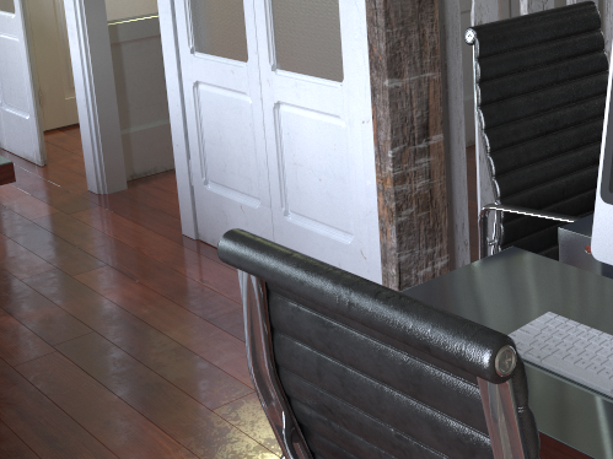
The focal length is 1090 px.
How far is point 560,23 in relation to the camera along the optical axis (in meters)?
2.47

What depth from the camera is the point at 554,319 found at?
158 centimetres

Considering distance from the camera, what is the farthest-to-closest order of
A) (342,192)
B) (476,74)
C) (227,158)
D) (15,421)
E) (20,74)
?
(20,74) → (227,158) → (342,192) → (15,421) → (476,74)

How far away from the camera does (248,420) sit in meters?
2.89

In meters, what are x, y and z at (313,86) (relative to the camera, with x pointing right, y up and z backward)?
(0.02, 0.44, -3.30)

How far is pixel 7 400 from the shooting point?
309 cm

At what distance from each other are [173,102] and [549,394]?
280cm

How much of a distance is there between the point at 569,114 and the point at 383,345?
1527mm

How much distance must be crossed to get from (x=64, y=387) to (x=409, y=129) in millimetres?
1251

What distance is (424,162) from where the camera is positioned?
8.91 ft

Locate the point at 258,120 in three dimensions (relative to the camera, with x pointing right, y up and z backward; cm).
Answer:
(-16, 36, -360)

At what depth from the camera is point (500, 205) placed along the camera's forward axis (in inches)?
90.4

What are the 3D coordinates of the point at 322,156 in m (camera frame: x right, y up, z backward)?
(0.05, 0.23, -3.38)

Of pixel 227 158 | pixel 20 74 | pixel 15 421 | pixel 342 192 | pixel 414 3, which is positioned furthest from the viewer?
pixel 20 74

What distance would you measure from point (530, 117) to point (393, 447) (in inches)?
55.4

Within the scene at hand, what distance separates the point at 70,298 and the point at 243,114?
33.4 inches

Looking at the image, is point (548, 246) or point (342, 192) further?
point (342, 192)

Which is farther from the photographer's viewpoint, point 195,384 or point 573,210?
point 195,384

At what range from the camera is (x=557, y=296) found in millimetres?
1695

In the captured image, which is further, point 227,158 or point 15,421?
point 227,158

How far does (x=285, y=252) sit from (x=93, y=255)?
9.92ft

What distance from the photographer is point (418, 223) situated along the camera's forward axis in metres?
2.76

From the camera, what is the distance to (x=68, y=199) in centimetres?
475
